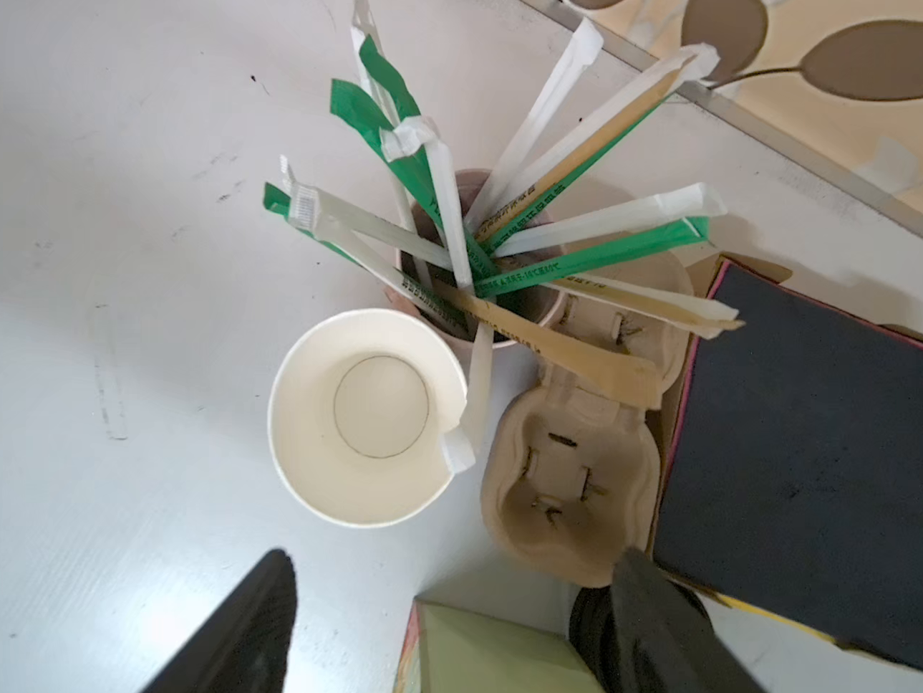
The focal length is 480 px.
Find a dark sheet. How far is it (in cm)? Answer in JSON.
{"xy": [813, 512], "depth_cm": 32.2}
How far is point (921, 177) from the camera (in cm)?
42.4
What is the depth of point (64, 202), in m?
0.36
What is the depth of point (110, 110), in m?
0.38
